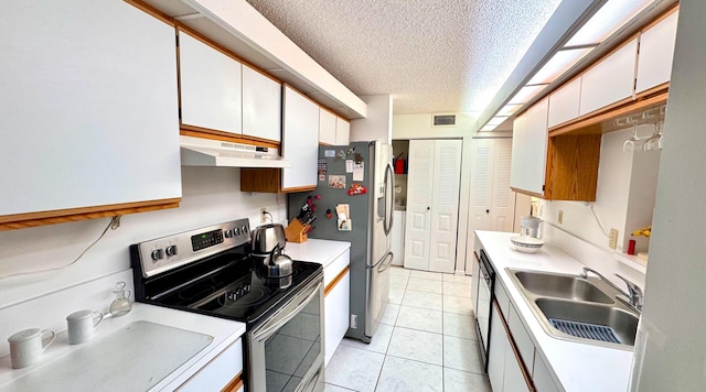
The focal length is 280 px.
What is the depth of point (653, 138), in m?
1.25
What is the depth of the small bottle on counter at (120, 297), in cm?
115.5
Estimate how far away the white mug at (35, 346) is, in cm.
83.3
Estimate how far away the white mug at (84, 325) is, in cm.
95.6
